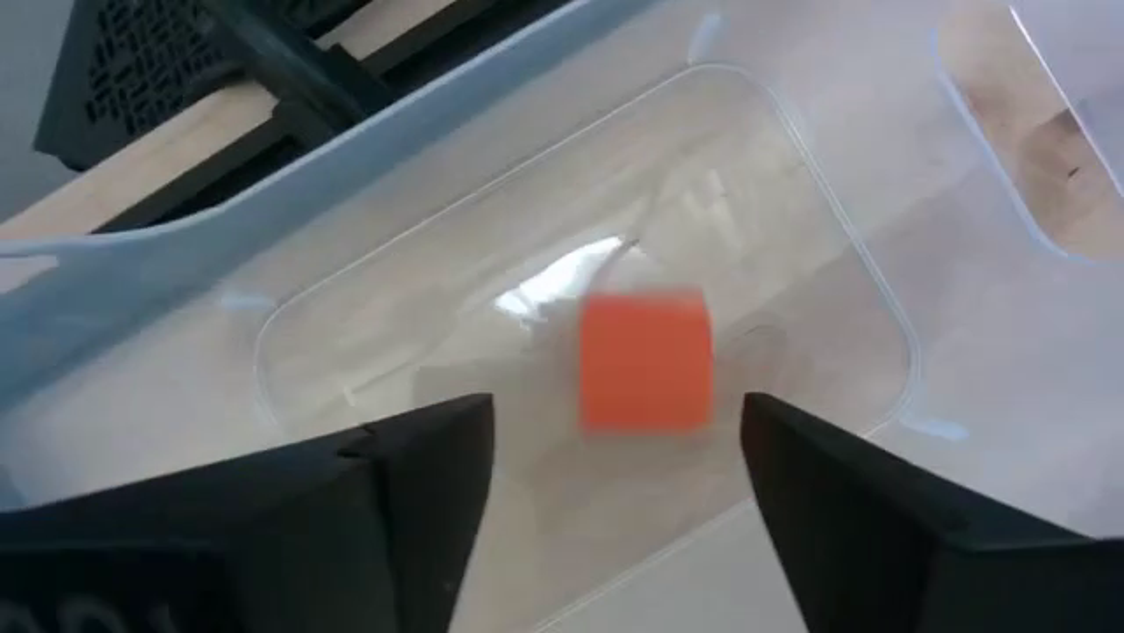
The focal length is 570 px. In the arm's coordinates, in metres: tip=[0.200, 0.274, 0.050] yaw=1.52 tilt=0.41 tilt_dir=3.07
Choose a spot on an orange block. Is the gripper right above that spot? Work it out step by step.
Orange block: at (645, 359)
Where the gripper would land: (605, 403)
Error right in the image ≈ 0.010 m
Error up in the image ≈ 0.012 m
Image right, in the arm's axes = (cos(yaw), sin(yaw)) = (cos(1.52), sin(1.52)) = (0.051, 0.999)
Image up, in the arm's axes = (-sin(yaw), cos(yaw)) = (-0.999, 0.051)
Move = error right * image right + error up * image up = 0.010 * (0.051, 0.999) + 0.012 * (-0.999, 0.051) = (-0.011, 0.011) m
Target = tip + move = (0.200, 0.274) + (-0.011, 0.011) = (0.189, 0.285) m
Length of the move = sqrt((-0.011)^2 + 0.011^2) = 0.016 m
Lined up (within 0.02 m)? 0.016 < 0.02, so yes
